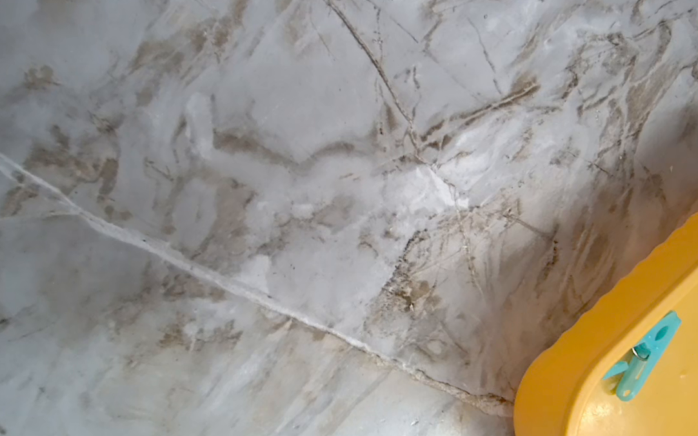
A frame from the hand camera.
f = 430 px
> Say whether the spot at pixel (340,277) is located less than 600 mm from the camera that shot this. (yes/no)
Yes
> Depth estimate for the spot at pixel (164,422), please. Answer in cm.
20.3 cm
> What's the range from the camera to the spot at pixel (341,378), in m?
0.218 m
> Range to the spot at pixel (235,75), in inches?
9.1 in
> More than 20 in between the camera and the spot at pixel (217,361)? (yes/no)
No
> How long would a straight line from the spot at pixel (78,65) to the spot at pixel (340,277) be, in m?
0.153 m
